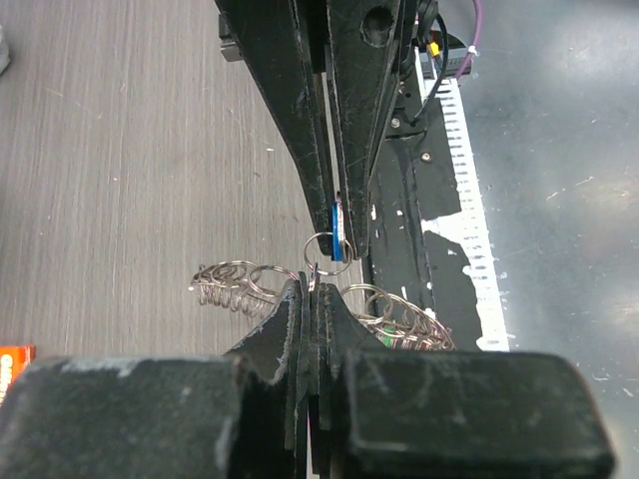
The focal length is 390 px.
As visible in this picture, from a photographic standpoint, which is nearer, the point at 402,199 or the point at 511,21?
the point at 402,199

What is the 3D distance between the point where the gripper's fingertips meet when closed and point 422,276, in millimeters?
291

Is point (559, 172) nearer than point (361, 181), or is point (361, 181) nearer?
point (361, 181)

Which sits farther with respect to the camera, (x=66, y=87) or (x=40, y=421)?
(x=66, y=87)

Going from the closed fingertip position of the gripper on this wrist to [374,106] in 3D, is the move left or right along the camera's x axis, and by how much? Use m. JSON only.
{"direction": "right", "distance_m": 0.019}

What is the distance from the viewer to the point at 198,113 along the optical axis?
493mm

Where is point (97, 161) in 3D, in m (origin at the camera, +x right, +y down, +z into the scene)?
(-0.280, -0.101, 0.487)

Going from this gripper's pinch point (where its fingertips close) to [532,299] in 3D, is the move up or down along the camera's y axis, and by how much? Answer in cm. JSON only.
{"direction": "down", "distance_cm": 4.2}

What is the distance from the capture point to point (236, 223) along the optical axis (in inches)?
17.74

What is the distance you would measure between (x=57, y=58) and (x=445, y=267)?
58.3cm

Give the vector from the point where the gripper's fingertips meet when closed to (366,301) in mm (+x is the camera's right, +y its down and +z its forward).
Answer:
(52, 45, 262)

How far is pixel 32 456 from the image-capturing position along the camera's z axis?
2.9 centimetres

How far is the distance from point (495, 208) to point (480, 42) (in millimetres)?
218

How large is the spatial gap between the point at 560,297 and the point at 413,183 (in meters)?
0.19

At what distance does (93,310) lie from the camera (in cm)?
43.7

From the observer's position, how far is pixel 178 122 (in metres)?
0.49

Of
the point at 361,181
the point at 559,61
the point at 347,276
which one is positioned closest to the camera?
the point at 361,181

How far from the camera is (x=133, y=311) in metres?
0.43

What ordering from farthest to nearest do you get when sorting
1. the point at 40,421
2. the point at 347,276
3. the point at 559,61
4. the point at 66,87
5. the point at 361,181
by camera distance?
1. the point at 66,87
2. the point at 559,61
3. the point at 347,276
4. the point at 361,181
5. the point at 40,421

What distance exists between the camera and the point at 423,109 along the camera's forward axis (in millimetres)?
460

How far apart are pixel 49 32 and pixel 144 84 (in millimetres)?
179

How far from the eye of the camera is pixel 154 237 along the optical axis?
0.46m

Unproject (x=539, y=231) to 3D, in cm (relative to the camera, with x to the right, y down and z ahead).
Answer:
(23.5, -1.1, 41.8)

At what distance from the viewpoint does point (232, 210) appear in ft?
1.49

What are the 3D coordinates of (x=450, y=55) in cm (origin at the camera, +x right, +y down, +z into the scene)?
(16.1, -23.1, 48.2)

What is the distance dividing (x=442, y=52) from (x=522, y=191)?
0.663ft
